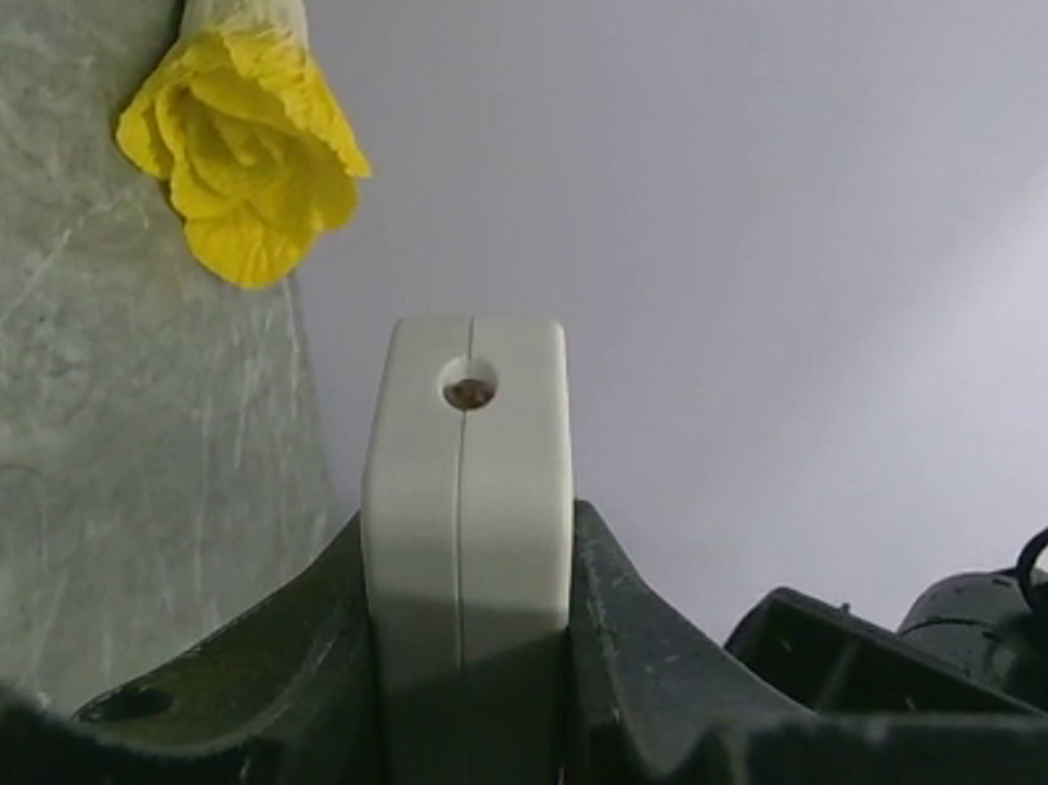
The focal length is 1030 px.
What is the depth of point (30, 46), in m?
0.457
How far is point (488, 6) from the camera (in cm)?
82.9
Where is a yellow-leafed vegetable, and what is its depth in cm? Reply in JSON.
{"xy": [235, 122], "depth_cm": 57.5}
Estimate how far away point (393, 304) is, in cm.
83.7
